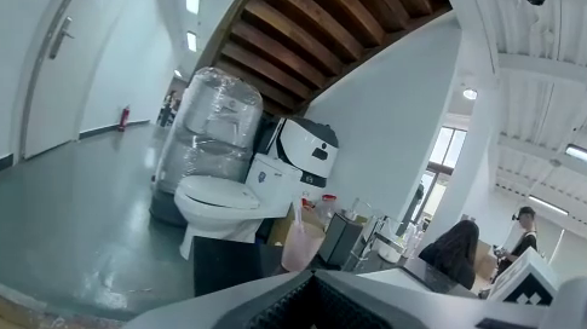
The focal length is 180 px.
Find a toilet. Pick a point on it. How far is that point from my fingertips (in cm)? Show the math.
Where the fingertips would meet: at (323, 264), depth ≈ 11.0 cm
Toilet: at (218, 208), depth ≈ 83.9 cm
Forward = object depth − fingertip depth = 83.9 − 11.0 = 72.9 cm
Right of the fingertips ≈ -46.5 cm
Down from the fingertips ≈ 8.4 cm
Distance = √(forward² + right² + down²) = √(72.9² + (-46.5)² + 8.4²) = 86.9 cm
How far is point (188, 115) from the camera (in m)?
0.987
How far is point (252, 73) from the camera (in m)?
1.925
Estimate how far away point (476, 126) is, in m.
1.511
